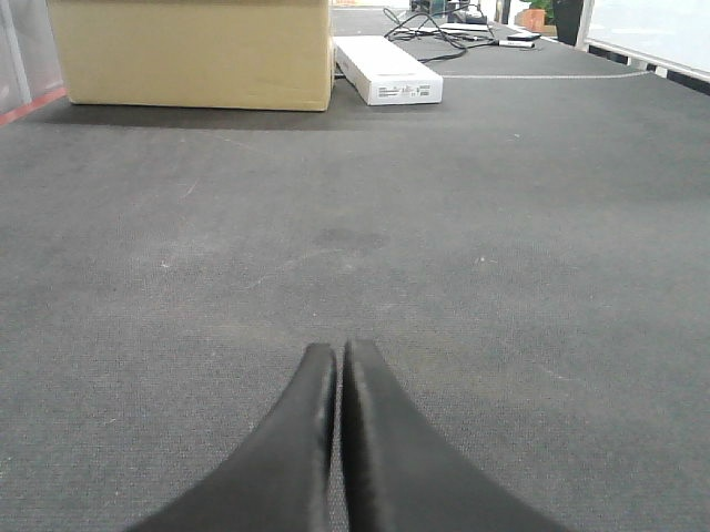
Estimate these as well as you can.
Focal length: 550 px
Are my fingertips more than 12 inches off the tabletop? no
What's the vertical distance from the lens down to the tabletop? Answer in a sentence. The camera is at 9.4 inches.
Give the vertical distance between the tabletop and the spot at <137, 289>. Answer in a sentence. Its height is 0.0 inches.
